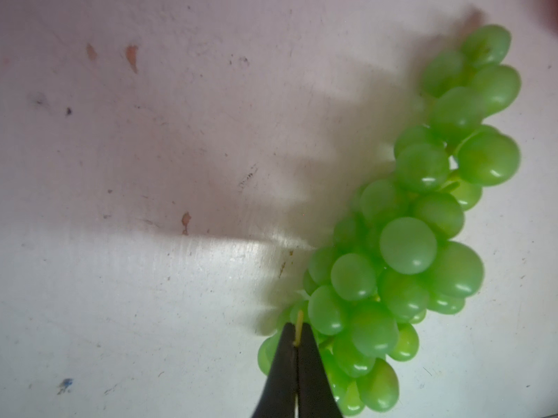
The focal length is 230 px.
In this image, the depth of the surface at [263, 289] is roughly 13.7 cm.
Measured point to point, the surface at [263, 289] and the surface at [137, 145] are 9.2 cm apart.
The distance from the camera to the surface at [170, 221] comes out to 11.2 cm.
The picture puts the surface at [272, 59] at a depth of 9.5 cm.
The surface at [137, 145] is at a depth of 9.8 cm.
